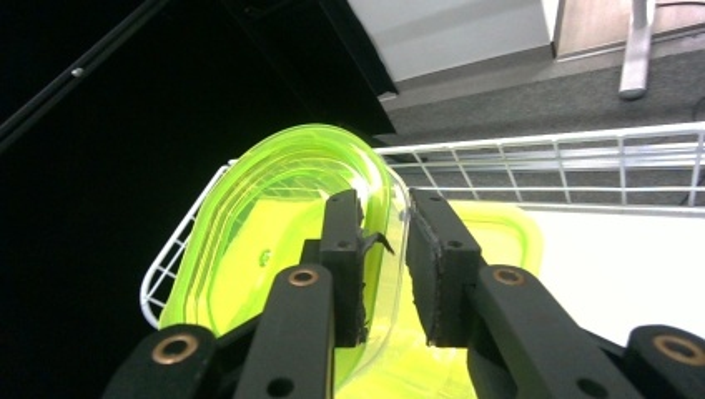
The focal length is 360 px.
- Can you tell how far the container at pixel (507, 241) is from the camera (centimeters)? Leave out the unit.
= 15.5
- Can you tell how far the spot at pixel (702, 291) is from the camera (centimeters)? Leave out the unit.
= 14.6
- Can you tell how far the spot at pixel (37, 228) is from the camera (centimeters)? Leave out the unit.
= 87.4
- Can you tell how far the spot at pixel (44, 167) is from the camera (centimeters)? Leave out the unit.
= 88.1
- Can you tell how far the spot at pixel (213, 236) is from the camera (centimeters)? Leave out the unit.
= 18.7
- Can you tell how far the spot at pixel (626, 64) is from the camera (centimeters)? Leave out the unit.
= 122.5
